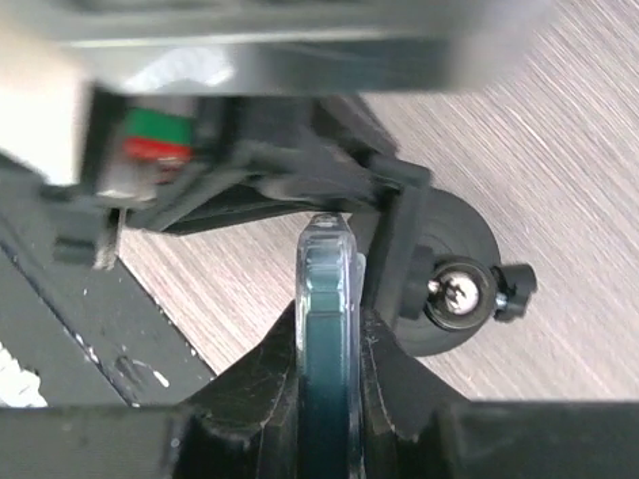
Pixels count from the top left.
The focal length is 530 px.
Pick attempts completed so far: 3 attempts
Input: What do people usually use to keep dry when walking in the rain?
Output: An umbrella or raincoat
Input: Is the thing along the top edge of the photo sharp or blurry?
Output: Blurry
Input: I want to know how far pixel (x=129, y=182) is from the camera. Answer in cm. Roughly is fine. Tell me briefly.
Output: 8 cm from the camera.
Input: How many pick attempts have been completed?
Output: 3 attempts have been completed so far.
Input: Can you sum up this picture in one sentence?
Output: A close-up from above shows black gripper fingers around a clear-edged, teal item, with a black jointed device on a round base beside it.
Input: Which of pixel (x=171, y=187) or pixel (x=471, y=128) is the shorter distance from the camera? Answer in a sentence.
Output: Pixel (x=171, y=187) is nearer the lens.
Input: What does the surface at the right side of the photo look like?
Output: Greyish-brown wood grain
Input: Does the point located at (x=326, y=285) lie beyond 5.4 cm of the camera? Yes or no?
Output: Yes.
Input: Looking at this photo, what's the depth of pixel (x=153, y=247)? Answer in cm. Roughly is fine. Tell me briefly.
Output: About 38 cm from the camera.
